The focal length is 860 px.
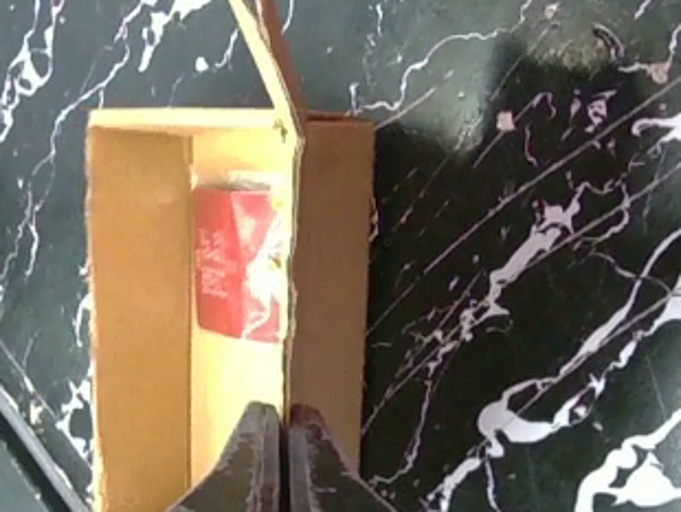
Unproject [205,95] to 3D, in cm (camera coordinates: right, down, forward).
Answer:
(-5.6, -6.6, 35.9)

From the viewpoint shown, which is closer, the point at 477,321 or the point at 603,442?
the point at 603,442

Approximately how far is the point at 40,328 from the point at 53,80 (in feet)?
0.405

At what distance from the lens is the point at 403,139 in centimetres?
30.9

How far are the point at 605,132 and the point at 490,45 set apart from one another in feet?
0.159

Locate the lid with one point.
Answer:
(295, 247)

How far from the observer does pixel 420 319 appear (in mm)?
309

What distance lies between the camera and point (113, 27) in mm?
386

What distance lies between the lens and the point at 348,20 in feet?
1.045

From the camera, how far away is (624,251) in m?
0.269

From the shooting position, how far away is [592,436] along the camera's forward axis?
277 mm

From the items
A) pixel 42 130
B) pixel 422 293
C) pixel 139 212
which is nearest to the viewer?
pixel 422 293

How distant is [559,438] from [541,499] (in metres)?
0.023

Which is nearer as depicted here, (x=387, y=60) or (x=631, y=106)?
(x=631, y=106)

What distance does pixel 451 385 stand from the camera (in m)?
0.304

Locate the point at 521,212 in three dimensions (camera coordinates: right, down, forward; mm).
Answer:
(59, -14, 287)

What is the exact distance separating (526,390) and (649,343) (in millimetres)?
43

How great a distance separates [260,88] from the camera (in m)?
0.341
